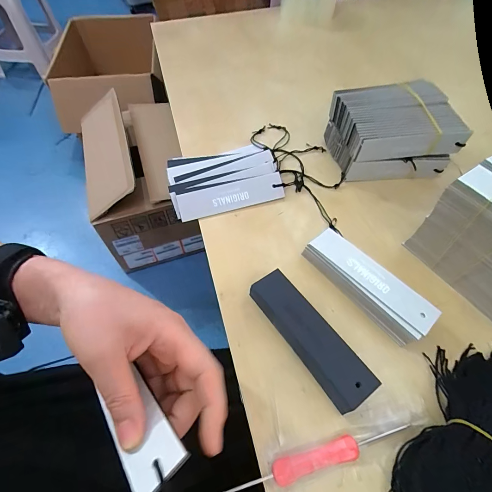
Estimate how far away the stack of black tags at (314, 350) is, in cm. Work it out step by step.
Edge pixels: (265, 275), (363, 402)
Physical size ≈ 14.1 cm
Size in the image = √((363 − 265)² + (402 − 275)²) = 160 px
Focal length ≈ 300 px
Distance = focal length × physical size ÷ size in the image = 300 × 14.1 ÷ 160 = 26.4 cm
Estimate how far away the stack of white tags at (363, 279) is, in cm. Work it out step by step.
Edge pixels: (311, 240), (428, 333)
Physical size ≈ 14.5 cm
Size in the image = √((428 − 311)² + (333 − 240)²) = 149 px
Distance = focal length × physical size ÷ size in the image = 300 × 14.5 ÷ 149 = 29.2 cm
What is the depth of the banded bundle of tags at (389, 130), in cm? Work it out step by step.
Edge pixels: (324, 143), (467, 125)
Physical size ≈ 18.1 cm
Size in the image = √((467 − 324)² + (143 − 125)²) = 144 px
Distance = focal length × physical size ÷ size in the image = 300 × 18.1 ÷ 144 = 37.7 cm
